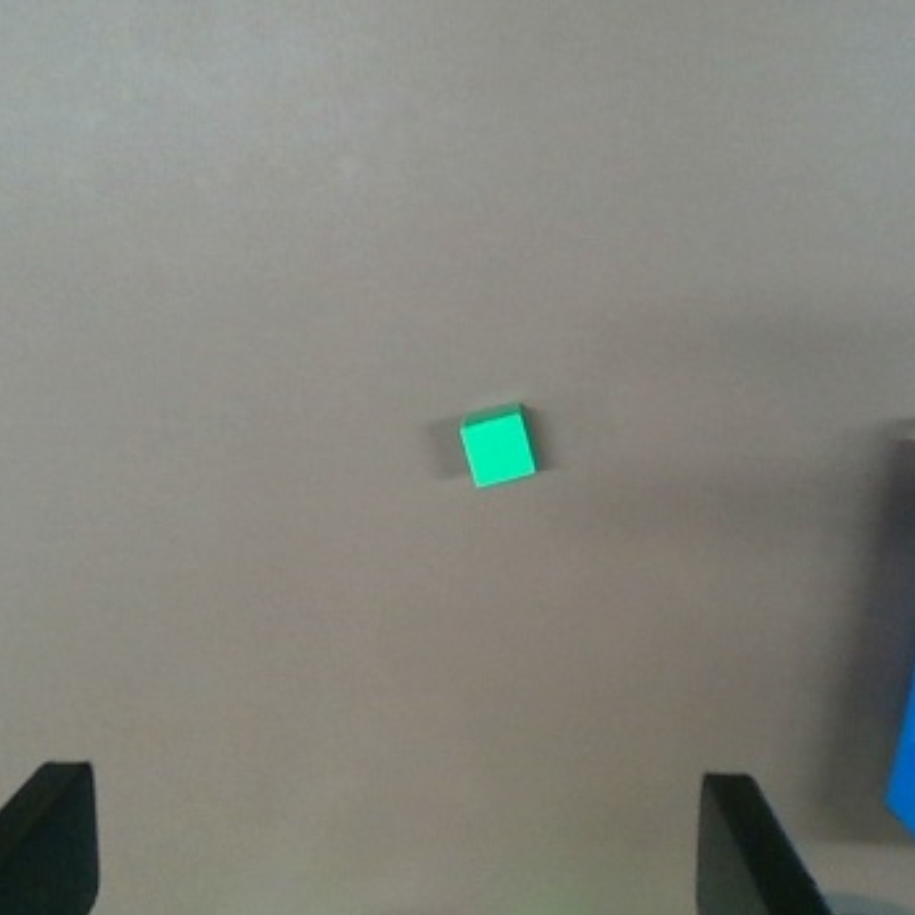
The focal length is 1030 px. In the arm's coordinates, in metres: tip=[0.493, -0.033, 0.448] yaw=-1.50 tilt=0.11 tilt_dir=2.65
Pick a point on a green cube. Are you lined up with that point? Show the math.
Green cube: at (501, 448)
Going straight down, the gripper lands at: (488, 425)
Error right in the image: about 0.006 m
Error up in the image: about -0.013 m
Image right, in the arm's axes = (cos(yaw), sin(yaw)) = (cos(-1.50), sin(-1.50)) = (0.071, -0.997)
Image up, in the arm's axes = (-sin(yaw), cos(yaw)) = (0.997, 0.071)
Move = error right * image right + error up * image up = 0.006 * (0.071, -0.997) + (-0.013) * (0.997, 0.071) = (-0.013, -0.007) m
Goal = tip + move = (0.493, -0.033) + (-0.013, -0.007) = (0.480, -0.040) m
Length of the move = sqrt((-0.013)^2 + (-0.007)^2) = 0.015 m
Lined up (within 0.02 m)? 0.015 < 0.02, so yes
